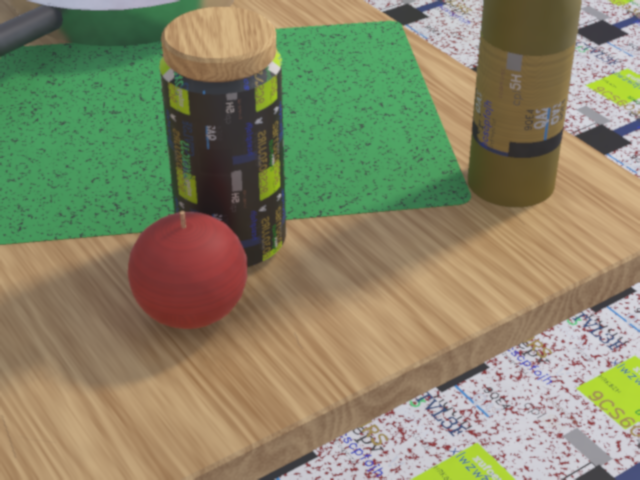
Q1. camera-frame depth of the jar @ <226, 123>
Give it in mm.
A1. 660

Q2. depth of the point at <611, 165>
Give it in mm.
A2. 823

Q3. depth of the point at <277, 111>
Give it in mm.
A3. 680

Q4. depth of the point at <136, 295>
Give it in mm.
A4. 669

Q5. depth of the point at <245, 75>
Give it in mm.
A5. 648

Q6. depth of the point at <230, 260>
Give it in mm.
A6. 663

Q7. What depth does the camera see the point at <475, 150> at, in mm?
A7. 779

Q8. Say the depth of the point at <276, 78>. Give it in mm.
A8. 666

